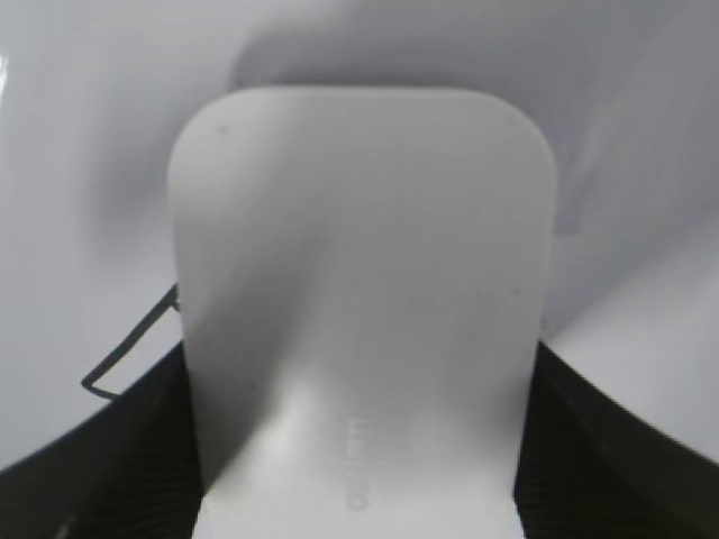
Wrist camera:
What distance separates the eraser at pixel (360, 282) from the camera?
=> I'd estimate 98 millimetres.
Determine whether the surface at (529, 336) is positioned at a distance of less than 60 millimetres from the camera. (yes/no)
=> No
Let me know the depth of the surface at (567, 253).
=> Estimated at 140 millimetres.
I want to know how far the surface at (565, 103) is from the camera.
=> Its depth is about 124 millimetres.
The surface at (121, 215) or the surface at (415, 145): which one is farther away from the camera?
=> My answer is the surface at (121, 215).
How far away from the viewer does the surface at (185, 365) sit?
=> The camera is 100 millimetres from the surface at (185, 365).
Camera-to-surface at (11, 17) range?
=> Somewhere near 118 millimetres.
